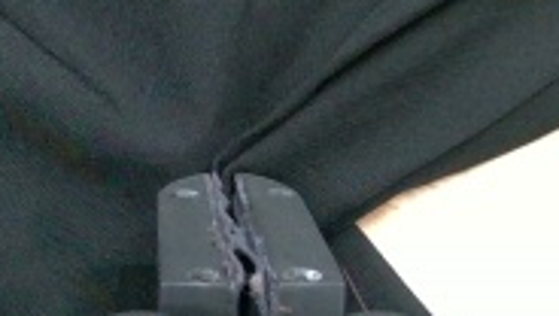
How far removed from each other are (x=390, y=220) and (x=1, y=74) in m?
0.084

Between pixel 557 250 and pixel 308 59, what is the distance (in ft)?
0.194

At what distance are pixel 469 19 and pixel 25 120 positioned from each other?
8.8 cm

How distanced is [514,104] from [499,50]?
12 millimetres

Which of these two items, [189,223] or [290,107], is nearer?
[189,223]

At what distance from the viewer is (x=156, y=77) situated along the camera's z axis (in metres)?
0.136

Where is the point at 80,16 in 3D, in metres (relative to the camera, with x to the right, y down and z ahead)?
(-0.045, -0.032, 0.146)

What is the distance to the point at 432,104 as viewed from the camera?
0.409 feet

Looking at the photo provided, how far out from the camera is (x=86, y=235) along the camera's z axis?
119 mm

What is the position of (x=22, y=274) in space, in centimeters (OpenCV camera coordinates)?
(-4.8, 2.2, 11.6)

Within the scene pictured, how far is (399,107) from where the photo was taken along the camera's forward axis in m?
0.125

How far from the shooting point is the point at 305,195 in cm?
11.8

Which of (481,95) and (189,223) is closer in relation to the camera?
(189,223)

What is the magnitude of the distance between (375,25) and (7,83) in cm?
7.5

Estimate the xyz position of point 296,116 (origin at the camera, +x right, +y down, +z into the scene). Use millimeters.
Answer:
(2, -7, 122)

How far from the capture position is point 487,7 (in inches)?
5.19

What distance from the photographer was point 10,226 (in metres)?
0.122

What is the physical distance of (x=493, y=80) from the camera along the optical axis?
0.409ft

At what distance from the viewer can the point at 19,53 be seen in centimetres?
13.8

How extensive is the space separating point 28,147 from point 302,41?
0.060 meters
